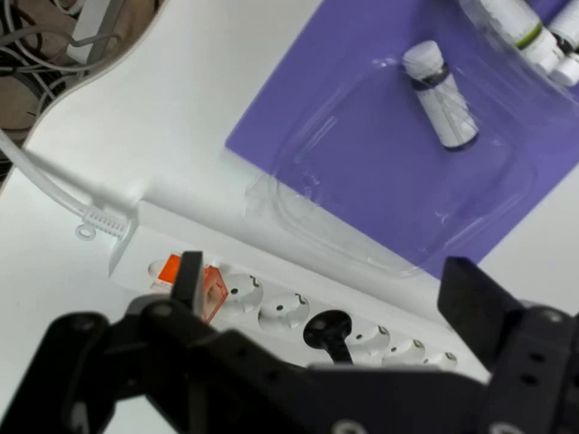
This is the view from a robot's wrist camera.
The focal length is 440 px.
Prompt: To reach the power strip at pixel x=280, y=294, does the bottle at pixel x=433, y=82 need to go left or right, judging by the image?
Response: left

Prompt: To place the bottle at the lid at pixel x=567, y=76, which direction across the image would it travel, left or right?
Response: right

Prompt: With the power strip as the fixed target, is the bottle moved down or up in the image?
Response: down

Prompt: Regarding the picture, is the lid down or up from the power strip?
Response: up

